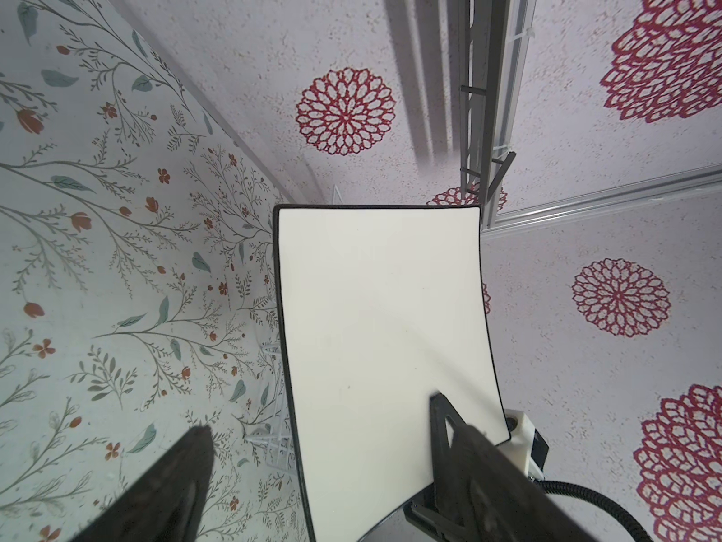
Operator: quick q: the spot at pixel [188, 438] farther from cam than the spot at pixel [574, 80]? Reply YES or NO.
Robot: NO
Operator: How far is the spot at pixel [609, 525] from me, looking through this camera? No need to be exact.
Robot: Roughly 25 inches
Operator: How far off is the spot at pixel [609, 525] from the spot at pixel [574, 80]? No need to be exact.
Robot: Roughly 30 inches
Operator: The spot at pixel [537, 509] is how far from the camera? No need to be exact.
Robot: Roughly 3 inches
Operator: What is the depth value of the spot at pixel [350, 436]? No need to be exact.
Robot: Roughly 8 inches
Operator: I want to know how far the spot at pixel [484, 342] is from the spot at pixel [638, 87]. No need to be exact.
Robot: Roughly 20 inches
Operator: Of the spot at pixel [638, 87] and the spot at pixel [484, 342], which one is farther from the camera?
Robot: The spot at pixel [638, 87]
